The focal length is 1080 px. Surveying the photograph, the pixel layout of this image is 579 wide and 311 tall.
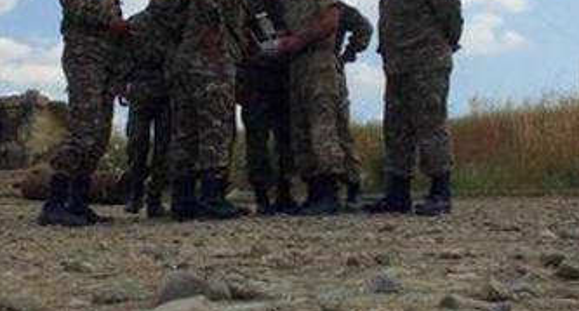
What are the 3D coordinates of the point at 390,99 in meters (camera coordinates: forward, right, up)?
(8.46, 0.78, 0.43)

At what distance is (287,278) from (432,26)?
432cm

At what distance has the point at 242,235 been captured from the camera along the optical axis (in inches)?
250

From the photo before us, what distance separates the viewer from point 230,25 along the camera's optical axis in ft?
25.8

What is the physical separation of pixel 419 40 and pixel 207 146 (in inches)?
70.4

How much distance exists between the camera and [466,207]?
10.3 m

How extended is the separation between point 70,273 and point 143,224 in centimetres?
315

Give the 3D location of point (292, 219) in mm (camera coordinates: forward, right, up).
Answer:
(7877, 24, -466)

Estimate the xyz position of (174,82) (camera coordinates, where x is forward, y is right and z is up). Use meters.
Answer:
(7.87, -0.84, 0.53)

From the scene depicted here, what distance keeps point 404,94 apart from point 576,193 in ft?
16.2

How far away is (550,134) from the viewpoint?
14.1m

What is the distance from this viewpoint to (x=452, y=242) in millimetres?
5654

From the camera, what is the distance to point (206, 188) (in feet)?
25.9

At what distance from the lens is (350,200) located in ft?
30.6

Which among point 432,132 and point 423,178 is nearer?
point 432,132

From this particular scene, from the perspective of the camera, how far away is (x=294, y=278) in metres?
4.17

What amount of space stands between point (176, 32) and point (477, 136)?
7699mm

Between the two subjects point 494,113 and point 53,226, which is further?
point 494,113

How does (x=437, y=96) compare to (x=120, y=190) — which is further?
(x=120, y=190)

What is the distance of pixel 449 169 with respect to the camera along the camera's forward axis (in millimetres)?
8171

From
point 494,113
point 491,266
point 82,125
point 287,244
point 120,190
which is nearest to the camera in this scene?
point 491,266

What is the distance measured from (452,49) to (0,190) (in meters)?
9.89

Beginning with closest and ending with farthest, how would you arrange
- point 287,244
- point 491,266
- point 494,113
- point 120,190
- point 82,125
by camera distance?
1. point 491,266
2. point 287,244
3. point 82,125
4. point 120,190
5. point 494,113
